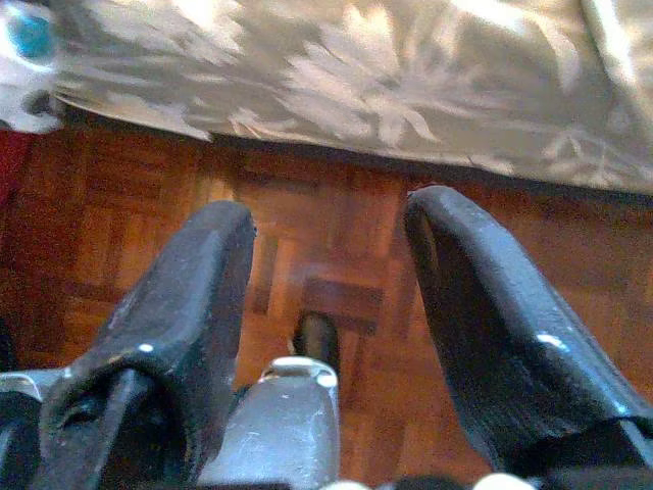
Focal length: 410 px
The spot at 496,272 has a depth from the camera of 6.3 cm.
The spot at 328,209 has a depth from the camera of 67.2 cm.
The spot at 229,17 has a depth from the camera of 27.6 cm.
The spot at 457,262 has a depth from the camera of 7.2 cm.
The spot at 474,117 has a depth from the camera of 34.8 cm.
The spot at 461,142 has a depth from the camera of 39.7 cm.
